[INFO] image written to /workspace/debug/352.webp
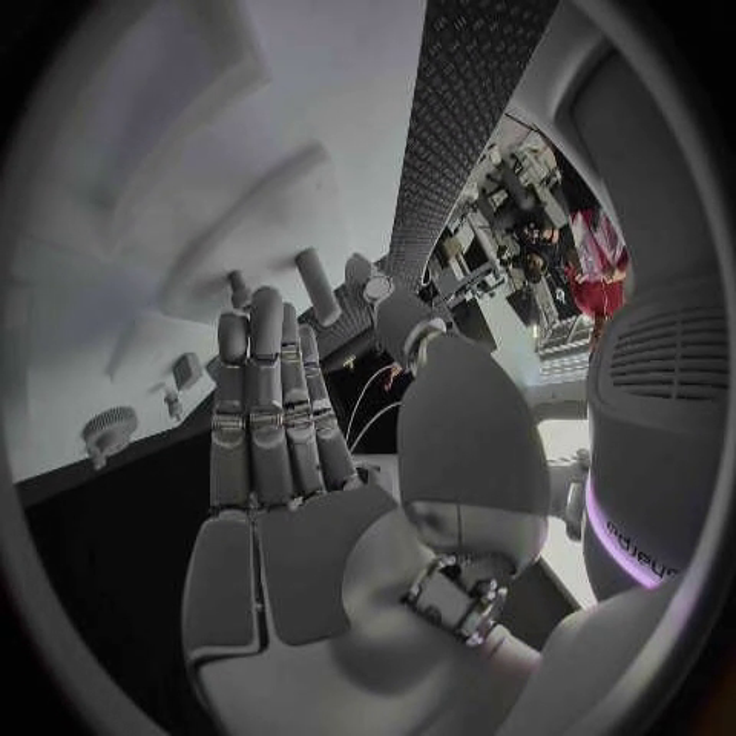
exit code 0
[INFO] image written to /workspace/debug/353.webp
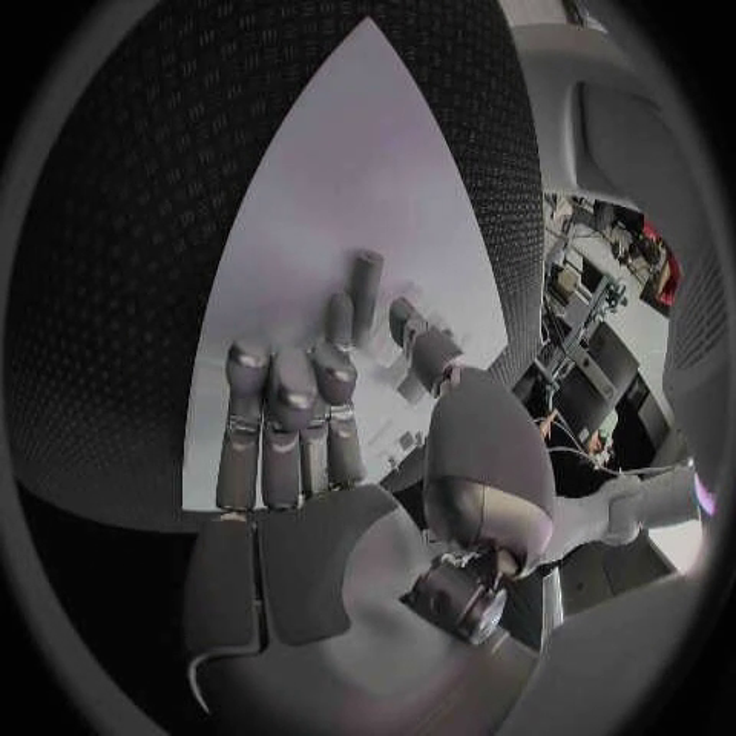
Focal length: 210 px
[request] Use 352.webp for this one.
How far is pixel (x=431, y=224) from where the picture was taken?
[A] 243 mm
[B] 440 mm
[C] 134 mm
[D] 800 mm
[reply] A
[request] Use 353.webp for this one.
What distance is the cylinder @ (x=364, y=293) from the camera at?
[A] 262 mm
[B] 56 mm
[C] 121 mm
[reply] C
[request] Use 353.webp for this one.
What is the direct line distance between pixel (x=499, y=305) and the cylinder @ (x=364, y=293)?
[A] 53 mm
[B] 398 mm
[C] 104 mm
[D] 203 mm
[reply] D
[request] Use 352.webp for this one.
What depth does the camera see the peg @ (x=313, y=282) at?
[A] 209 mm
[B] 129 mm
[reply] B
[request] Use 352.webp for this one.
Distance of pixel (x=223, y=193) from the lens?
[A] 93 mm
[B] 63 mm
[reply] B
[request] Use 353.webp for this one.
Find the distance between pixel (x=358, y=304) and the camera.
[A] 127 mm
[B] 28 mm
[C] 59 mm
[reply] A
